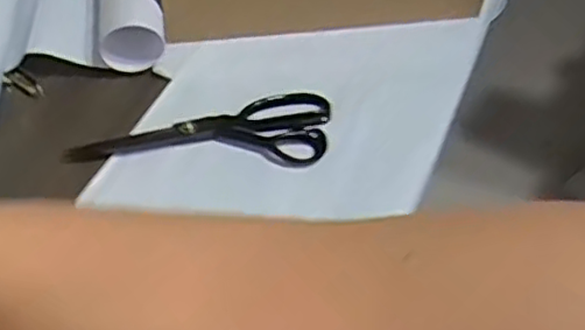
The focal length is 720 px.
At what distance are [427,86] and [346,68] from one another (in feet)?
0.262

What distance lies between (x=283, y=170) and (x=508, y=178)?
959mm

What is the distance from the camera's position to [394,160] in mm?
746

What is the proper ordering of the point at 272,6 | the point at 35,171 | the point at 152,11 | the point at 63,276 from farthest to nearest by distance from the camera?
the point at 272,6 → the point at 152,11 → the point at 35,171 → the point at 63,276

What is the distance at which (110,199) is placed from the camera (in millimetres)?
658

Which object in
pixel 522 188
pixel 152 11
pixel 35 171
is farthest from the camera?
pixel 522 188

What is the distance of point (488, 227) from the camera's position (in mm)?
241

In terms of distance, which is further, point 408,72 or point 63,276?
point 408,72

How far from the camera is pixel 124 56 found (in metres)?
0.706

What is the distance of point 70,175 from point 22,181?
4.3 cm

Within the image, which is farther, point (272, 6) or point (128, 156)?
point (272, 6)

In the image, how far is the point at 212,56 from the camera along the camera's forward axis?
761mm

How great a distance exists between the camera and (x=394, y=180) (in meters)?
0.742

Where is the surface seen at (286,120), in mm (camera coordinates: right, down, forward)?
(-7, -42, 679)

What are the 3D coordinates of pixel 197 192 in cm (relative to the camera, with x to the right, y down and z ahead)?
(-9.0, 2.6, 67.1)

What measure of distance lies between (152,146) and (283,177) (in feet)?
0.411

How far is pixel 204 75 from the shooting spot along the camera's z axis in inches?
30.36

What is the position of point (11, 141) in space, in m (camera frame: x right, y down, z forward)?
(-0.267, -0.022, 0.656)

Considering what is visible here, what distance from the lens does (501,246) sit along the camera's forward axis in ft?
0.758

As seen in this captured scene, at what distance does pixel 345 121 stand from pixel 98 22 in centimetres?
27.5

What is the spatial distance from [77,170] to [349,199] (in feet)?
0.904

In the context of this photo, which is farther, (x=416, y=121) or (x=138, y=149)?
(x=416, y=121)

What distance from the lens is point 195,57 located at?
0.765m
